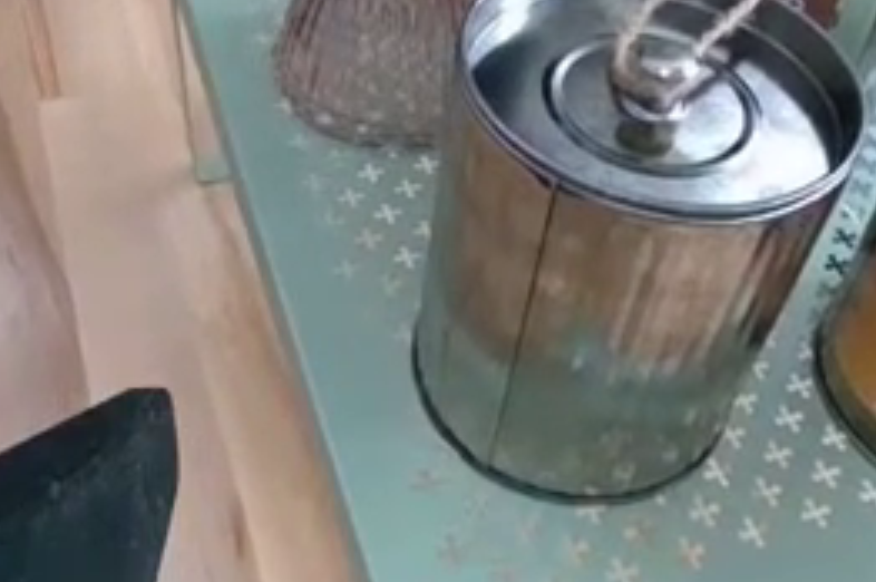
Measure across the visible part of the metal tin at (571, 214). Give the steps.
Actual size ~ 6.8 cm
Edges: (442, 171), (791, 288)
Size in the image = sqrt((791 - 442)**2 + (288 - 171)**2) = 368 px
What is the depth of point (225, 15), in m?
0.339
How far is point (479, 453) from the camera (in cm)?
23.4
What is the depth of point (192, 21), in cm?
33.6
